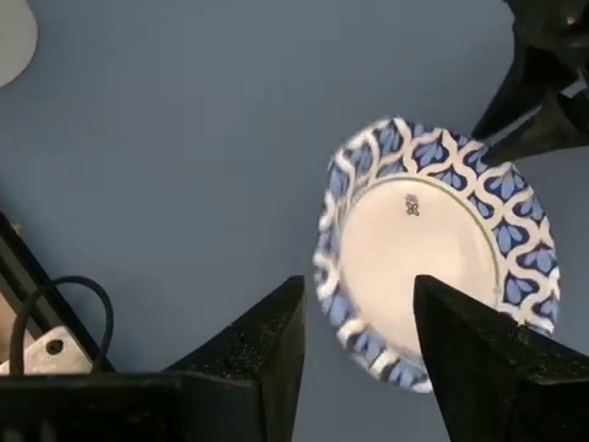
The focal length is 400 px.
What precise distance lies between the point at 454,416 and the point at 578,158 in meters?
0.34

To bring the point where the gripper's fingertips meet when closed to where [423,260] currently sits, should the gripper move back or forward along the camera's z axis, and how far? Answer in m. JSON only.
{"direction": "forward", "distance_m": 0.175}

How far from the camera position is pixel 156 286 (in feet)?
0.97

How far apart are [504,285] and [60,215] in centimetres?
32.2

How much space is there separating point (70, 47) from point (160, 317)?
0.710 ft

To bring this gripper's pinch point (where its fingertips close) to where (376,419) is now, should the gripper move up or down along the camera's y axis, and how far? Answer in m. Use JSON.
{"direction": "down", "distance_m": 0.128}

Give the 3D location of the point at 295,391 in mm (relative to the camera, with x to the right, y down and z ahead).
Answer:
(0, 37, 87)

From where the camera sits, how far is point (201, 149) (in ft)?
1.02

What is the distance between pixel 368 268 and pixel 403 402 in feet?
0.36

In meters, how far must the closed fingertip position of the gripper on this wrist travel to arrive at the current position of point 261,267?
0.20

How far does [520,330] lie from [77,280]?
274mm

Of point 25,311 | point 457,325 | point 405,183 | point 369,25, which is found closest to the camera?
point 457,325

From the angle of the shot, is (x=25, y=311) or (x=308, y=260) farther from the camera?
(x=308, y=260)

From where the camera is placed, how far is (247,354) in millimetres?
64

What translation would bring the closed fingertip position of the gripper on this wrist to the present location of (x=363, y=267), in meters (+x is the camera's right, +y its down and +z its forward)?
(0.030, 0.012, 0.167)

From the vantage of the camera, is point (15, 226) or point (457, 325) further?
point (15, 226)

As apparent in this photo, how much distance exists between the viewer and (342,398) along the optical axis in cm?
29.1

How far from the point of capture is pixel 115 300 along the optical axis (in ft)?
0.96

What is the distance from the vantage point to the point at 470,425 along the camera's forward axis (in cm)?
7.2

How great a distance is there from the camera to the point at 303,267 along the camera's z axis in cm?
30.1

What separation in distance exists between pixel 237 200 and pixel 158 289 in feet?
0.28

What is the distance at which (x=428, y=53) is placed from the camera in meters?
0.33

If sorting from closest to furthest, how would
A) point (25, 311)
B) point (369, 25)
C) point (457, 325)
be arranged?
1. point (457, 325)
2. point (25, 311)
3. point (369, 25)

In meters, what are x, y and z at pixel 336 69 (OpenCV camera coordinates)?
(0.035, -0.123, 0.322)

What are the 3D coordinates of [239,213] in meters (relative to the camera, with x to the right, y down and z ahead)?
(-0.041, -0.006, 0.305)

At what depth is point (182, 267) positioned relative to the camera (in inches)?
11.75
